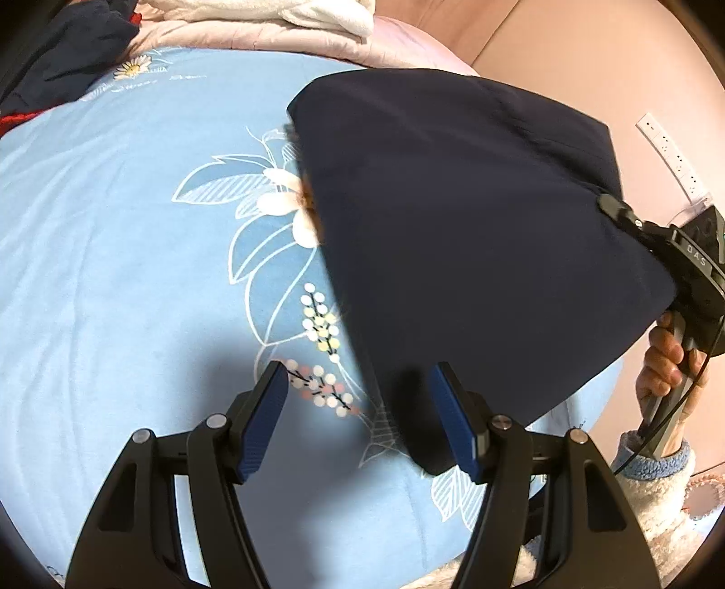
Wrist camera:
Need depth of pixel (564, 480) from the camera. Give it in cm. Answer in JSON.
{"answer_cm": 4.7}

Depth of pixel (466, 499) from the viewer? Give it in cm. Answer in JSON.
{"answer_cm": 15.4}

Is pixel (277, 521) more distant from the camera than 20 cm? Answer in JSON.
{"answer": false}

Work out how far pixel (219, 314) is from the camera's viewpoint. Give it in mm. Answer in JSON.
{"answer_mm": 155}

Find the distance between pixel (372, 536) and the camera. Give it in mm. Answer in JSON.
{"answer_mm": 123}

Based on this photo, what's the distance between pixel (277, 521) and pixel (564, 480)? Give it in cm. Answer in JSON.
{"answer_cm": 14.2}

